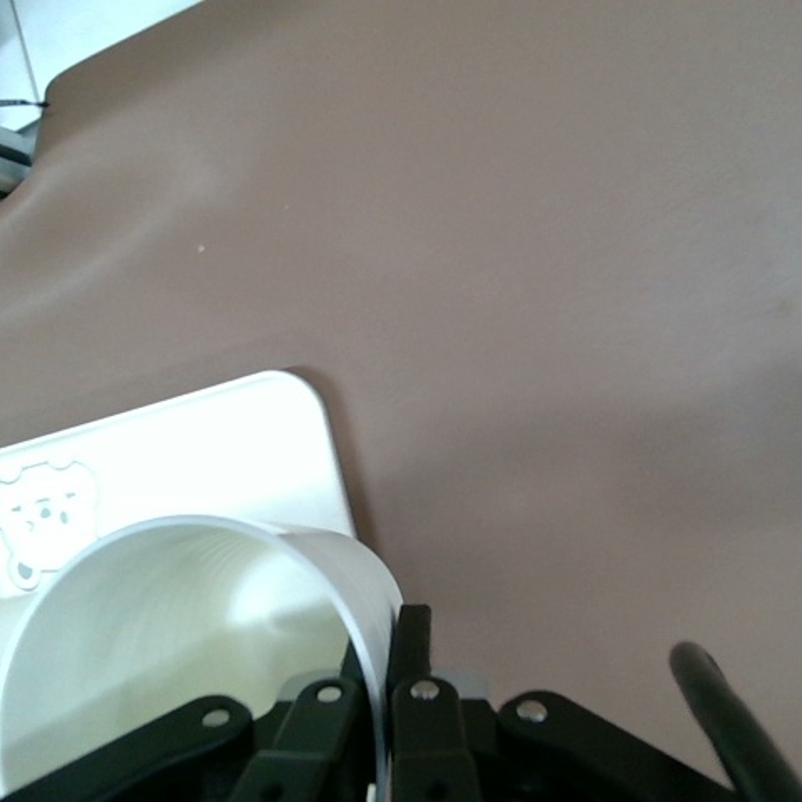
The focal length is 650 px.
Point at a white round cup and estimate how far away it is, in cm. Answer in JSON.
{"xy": [182, 609], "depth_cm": 18.0}
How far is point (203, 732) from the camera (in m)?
0.105
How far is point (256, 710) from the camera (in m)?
0.189
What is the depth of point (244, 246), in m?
0.394
